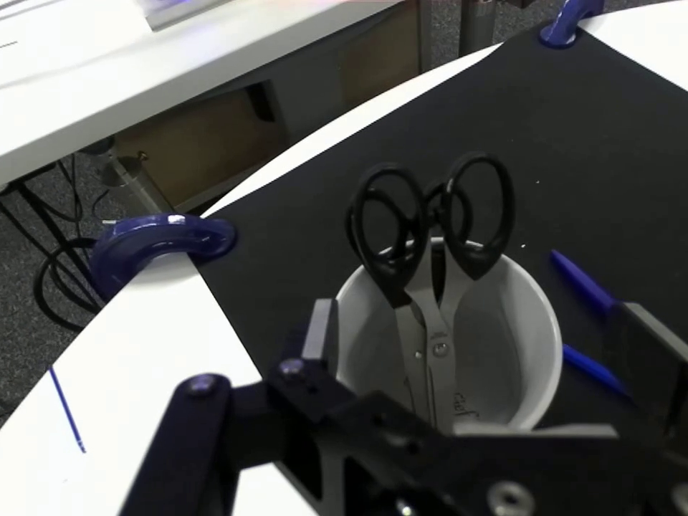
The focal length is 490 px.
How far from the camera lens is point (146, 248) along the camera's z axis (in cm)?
33.4

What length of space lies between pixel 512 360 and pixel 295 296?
149 mm

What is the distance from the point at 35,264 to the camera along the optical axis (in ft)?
4.317

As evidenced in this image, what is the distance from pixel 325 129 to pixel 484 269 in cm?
24.1

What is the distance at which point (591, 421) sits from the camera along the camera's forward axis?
248mm

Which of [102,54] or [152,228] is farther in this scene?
[102,54]

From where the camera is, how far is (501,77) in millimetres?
395

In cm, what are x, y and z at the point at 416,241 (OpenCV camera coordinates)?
(2.8, -0.6, 18.6)

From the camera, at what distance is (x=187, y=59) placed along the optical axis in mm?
425

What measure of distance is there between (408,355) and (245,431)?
0.389ft

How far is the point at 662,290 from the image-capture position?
278mm

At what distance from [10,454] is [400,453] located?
0.303m

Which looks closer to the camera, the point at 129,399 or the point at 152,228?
the point at 129,399

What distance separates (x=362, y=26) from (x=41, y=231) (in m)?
1.202

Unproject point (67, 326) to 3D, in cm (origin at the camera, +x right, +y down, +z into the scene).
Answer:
(-41.1, 10.2, 76.0)

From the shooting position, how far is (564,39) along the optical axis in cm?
40.0

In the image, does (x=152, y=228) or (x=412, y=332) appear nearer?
(x=412, y=332)

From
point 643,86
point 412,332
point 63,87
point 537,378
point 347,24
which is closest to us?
point 537,378

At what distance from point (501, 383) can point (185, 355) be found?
0.623ft

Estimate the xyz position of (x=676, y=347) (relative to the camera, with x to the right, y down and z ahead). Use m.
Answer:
(0.085, 0.023, 0.120)

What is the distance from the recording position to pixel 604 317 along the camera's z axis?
27.4 cm

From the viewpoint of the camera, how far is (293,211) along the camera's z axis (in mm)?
354

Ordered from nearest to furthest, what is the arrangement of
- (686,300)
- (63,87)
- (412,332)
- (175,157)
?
1. (412,332)
2. (686,300)
3. (63,87)
4. (175,157)
